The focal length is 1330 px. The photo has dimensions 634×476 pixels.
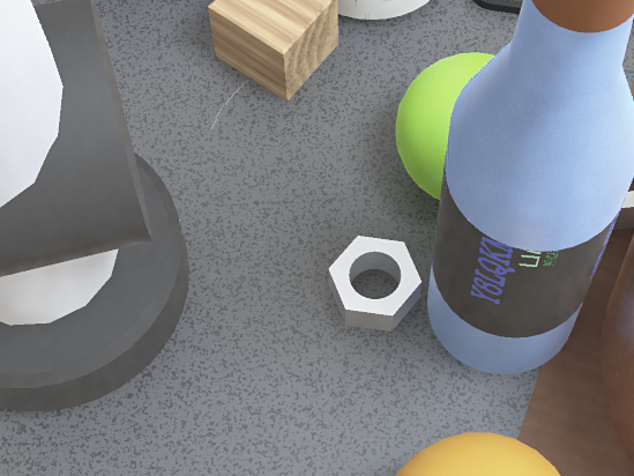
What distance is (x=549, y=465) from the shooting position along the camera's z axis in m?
0.454

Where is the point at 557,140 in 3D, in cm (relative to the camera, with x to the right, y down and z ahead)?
(6.8, -2.8, 37.4)

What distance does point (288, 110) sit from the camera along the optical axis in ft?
1.886

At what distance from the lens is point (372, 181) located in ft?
1.833

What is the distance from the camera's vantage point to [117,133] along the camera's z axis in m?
0.405

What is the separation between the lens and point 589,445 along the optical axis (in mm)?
506

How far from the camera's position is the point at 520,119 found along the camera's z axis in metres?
0.374

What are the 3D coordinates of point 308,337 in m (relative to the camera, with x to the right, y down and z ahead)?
(-0.003, 0.040, 0.529)

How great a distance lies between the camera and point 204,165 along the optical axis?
564 mm

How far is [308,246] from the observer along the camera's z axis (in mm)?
546

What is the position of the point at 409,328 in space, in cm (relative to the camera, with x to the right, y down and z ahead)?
(3.7, 3.6, 53.0)

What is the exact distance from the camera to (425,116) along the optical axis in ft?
1.683
